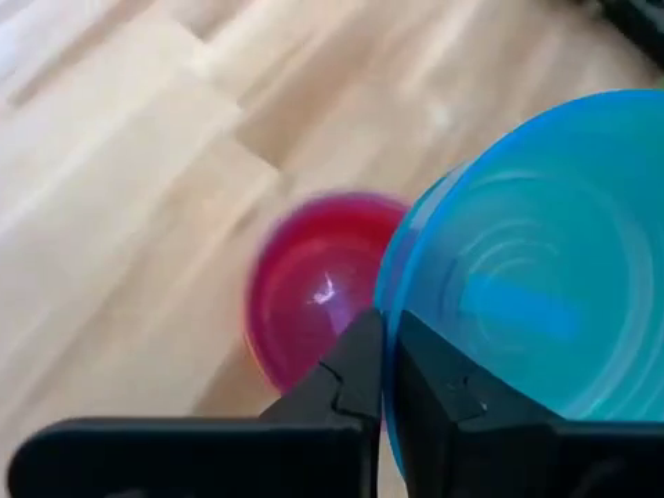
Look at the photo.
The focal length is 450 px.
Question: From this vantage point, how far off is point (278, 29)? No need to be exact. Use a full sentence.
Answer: The distance between the lens and point (278, 29) is 32 cm.

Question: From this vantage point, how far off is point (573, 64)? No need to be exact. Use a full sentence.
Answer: The distance between the lens and point (573, 64) is 41 cm.

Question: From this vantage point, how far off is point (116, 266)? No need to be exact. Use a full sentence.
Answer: The distance between the lens and point (116, 266) is 25 cm.

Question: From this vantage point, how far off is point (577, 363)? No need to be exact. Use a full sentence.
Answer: The distance between the lens and point (577, 363) is 14 cm.

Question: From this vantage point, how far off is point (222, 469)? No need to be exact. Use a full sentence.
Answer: The distance between the lens and point (222, 469) is 4 cm.

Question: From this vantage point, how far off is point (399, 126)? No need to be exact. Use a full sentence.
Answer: The distance between the lens and point (399, 126) is 33 cm.

